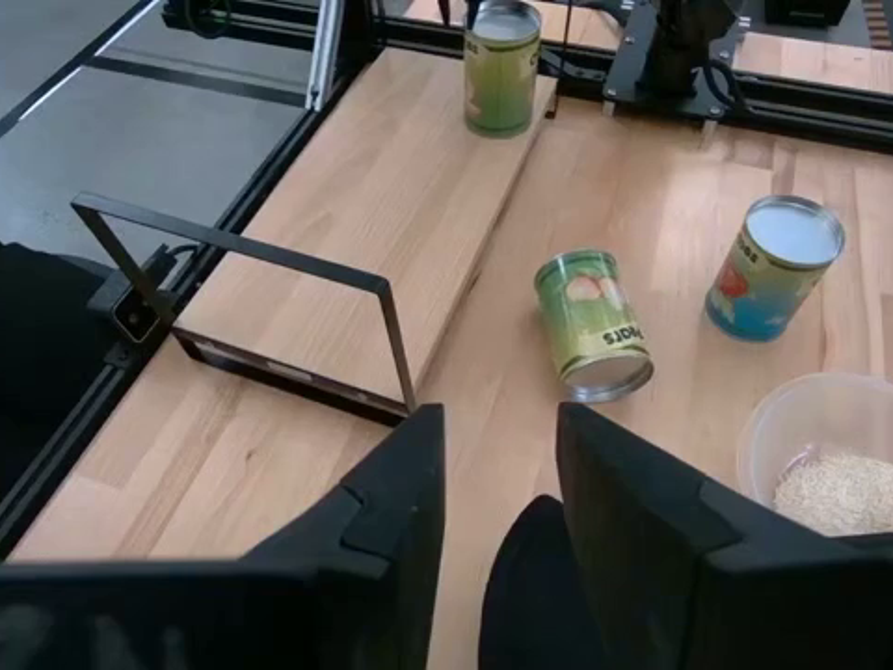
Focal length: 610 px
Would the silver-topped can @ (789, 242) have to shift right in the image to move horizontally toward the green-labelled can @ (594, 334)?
no
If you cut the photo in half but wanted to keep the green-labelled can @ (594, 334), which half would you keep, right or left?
right
